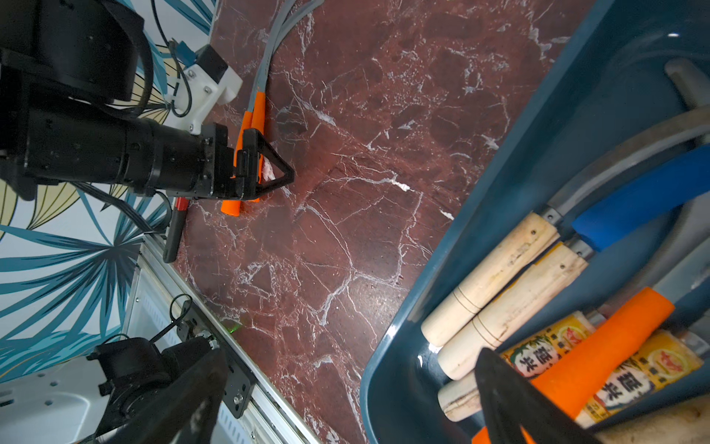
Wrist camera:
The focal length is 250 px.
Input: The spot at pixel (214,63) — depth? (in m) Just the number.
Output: 0.260
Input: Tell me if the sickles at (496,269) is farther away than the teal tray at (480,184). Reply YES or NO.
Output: YES
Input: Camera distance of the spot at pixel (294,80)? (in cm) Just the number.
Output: 32.9
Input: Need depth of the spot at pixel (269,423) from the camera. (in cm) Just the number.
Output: 35.1
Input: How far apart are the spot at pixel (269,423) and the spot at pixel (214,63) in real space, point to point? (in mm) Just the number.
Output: 430
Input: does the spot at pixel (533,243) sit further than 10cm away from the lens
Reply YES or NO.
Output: YES
